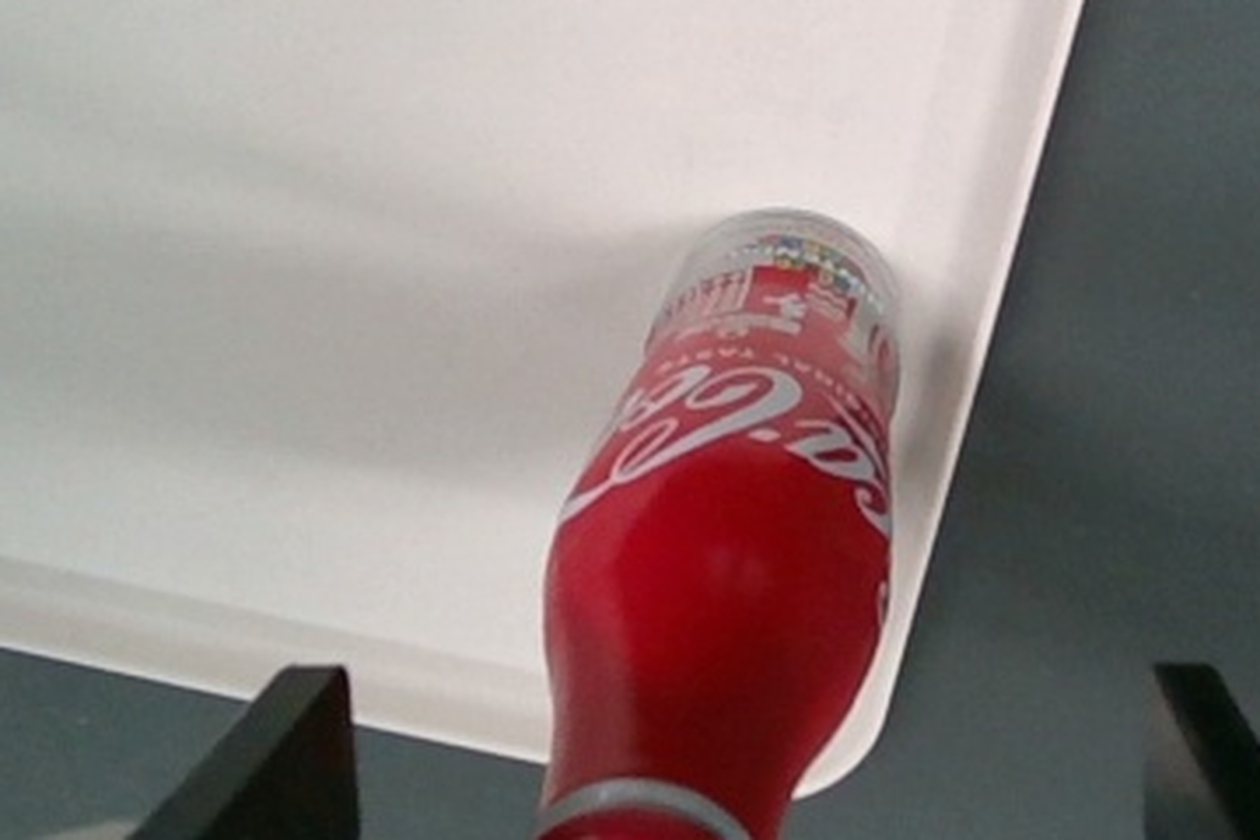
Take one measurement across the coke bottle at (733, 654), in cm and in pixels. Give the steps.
True span: about 4.3 cm
Opposite edges: (547, 623), (864, 677)
Apparent span = sqrt((864 - 547)^2 + (677 - 623)^2) = 322 px
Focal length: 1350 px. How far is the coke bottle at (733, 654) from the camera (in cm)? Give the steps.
Depth = focal length * true span / apparent span = 1350 * 4.3 / 322 = 18.0 cm
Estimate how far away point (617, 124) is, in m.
0.295
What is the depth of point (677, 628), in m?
0.169
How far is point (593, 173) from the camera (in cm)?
29.9
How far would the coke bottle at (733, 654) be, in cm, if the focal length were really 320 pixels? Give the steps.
Depth = focal length * true span / apparent span = 320 * 4.3 / 322 = 4.3 cm
